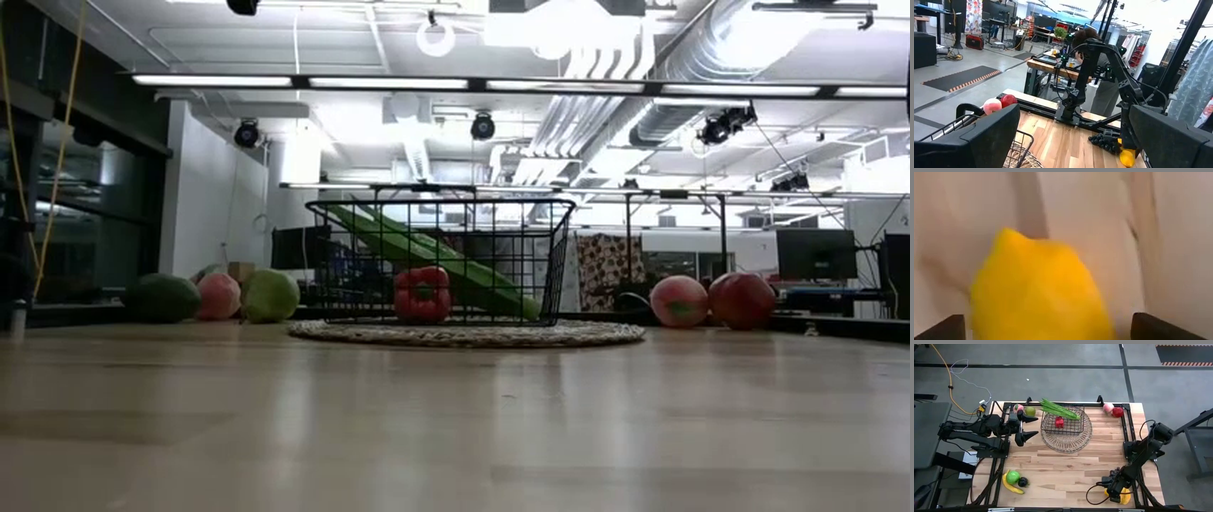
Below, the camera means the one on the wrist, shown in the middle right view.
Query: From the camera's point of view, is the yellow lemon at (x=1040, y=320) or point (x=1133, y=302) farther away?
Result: point (x=1133, y=302)
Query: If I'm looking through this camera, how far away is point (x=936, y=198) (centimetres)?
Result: 14.0
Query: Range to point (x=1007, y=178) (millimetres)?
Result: 134
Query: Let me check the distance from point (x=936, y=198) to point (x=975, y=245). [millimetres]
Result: 29
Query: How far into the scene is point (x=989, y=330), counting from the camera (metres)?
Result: 0.117
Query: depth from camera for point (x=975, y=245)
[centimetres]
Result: 14.2
